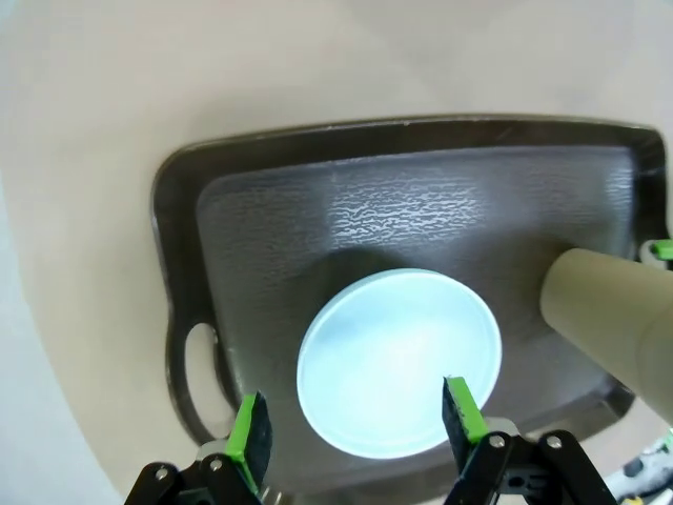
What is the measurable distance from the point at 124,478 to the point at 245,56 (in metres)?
0.31

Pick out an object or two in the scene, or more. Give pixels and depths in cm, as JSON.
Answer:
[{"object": "tray", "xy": [317, 210], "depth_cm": 22.3}, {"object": "pale blue bowl", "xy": [400, 363], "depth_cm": 21.4}]

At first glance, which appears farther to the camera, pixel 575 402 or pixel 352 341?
pixel 575 402

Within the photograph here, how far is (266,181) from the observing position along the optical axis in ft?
0.69

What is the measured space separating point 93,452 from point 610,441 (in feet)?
1.95

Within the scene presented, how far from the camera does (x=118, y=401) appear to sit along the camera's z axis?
220 millimetres

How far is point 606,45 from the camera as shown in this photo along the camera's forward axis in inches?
9.66

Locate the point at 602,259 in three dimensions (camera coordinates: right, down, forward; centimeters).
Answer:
(20.8, -0.1, 24.2)

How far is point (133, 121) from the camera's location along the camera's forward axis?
0.18 meters

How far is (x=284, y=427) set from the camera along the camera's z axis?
0.26 metres

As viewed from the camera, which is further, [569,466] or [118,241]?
[118,241]

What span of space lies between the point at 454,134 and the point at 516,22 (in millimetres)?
114

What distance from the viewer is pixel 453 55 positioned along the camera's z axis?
0.715ft

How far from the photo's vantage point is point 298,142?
205mm

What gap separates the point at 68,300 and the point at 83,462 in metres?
0.14

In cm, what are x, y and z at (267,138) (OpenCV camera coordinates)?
(-3.4, -6.6, 19.9)

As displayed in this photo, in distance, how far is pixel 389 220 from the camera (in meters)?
0.23
